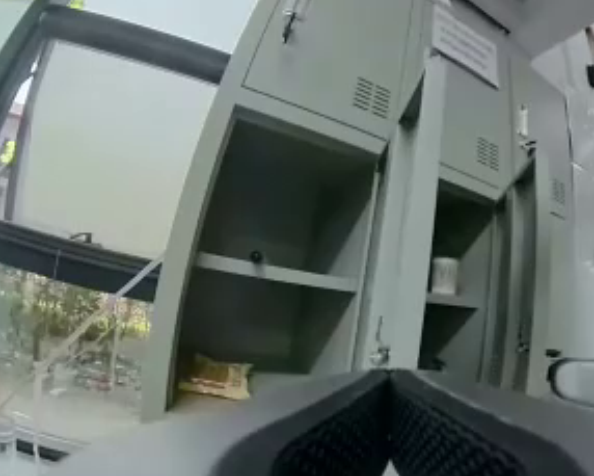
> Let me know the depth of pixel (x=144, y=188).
47.4 in.
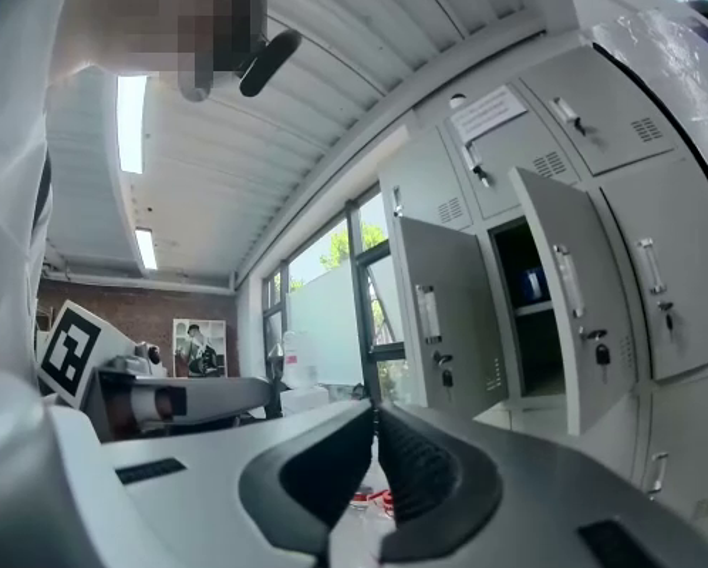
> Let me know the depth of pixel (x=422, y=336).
13.4 in.
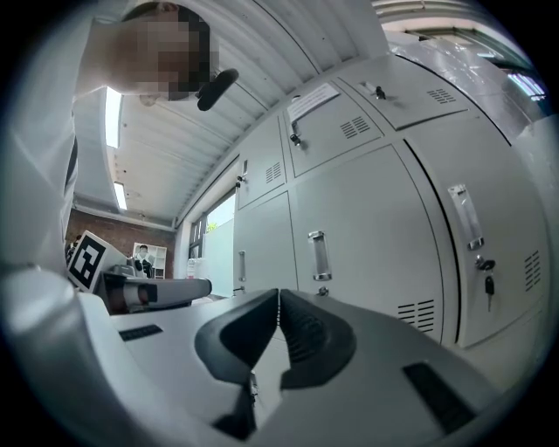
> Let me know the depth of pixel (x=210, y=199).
99.7 in.
